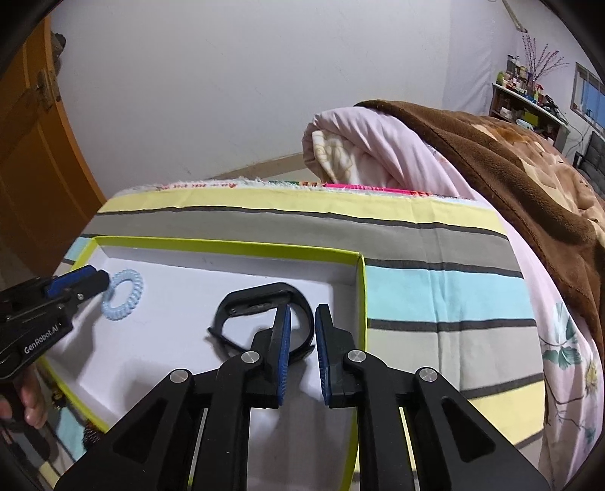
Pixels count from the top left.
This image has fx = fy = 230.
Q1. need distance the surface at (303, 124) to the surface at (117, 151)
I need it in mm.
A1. 990 mm

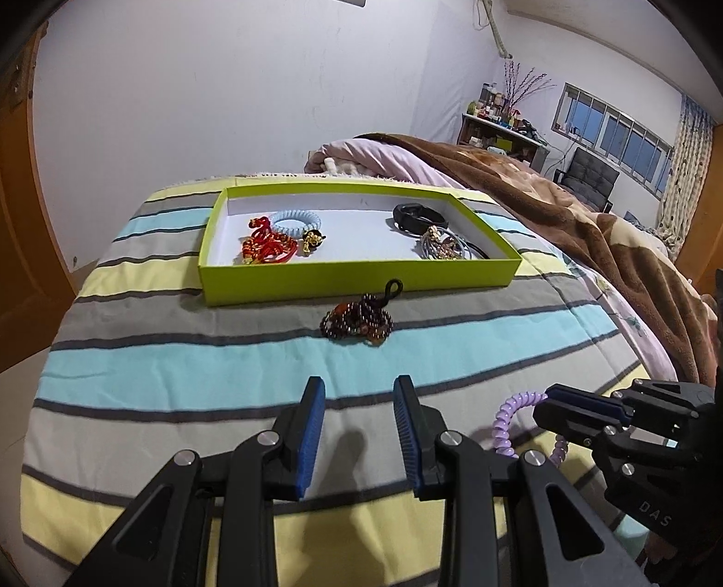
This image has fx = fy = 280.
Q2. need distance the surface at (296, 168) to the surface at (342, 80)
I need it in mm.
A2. 542 mm

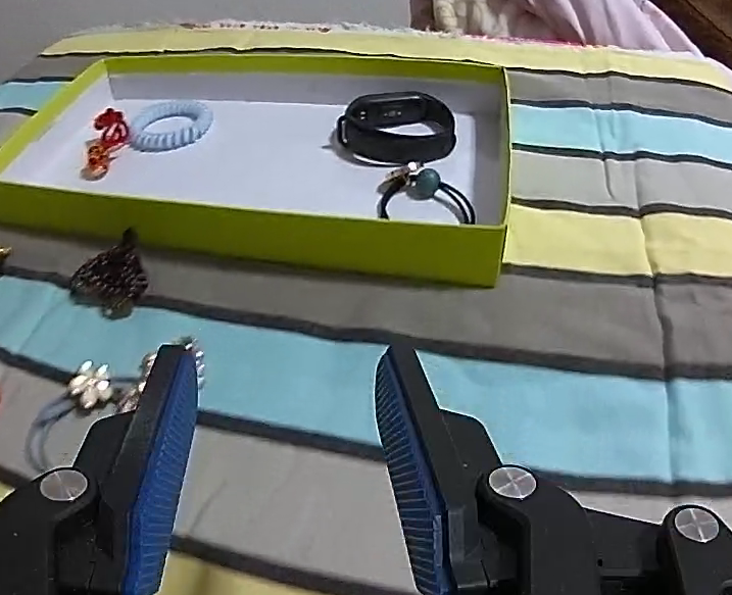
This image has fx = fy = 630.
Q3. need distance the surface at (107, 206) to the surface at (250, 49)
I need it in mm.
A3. 230 mm

